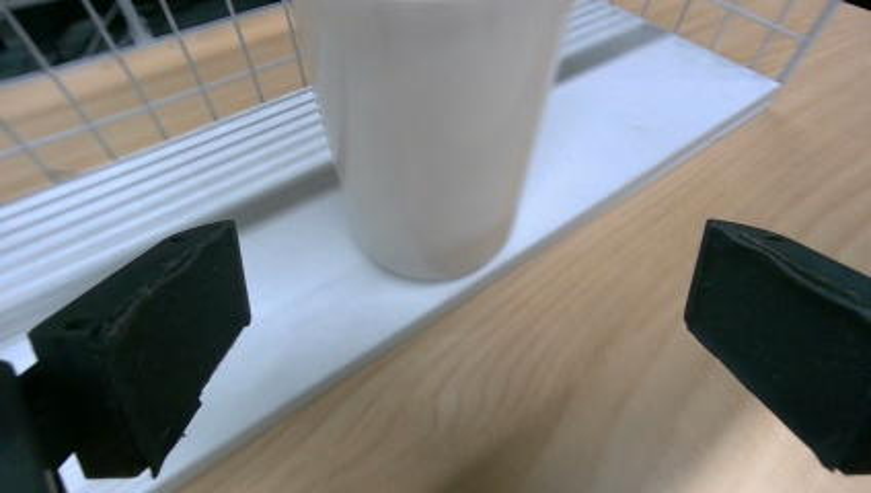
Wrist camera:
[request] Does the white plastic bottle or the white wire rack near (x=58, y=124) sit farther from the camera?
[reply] the white wire rack
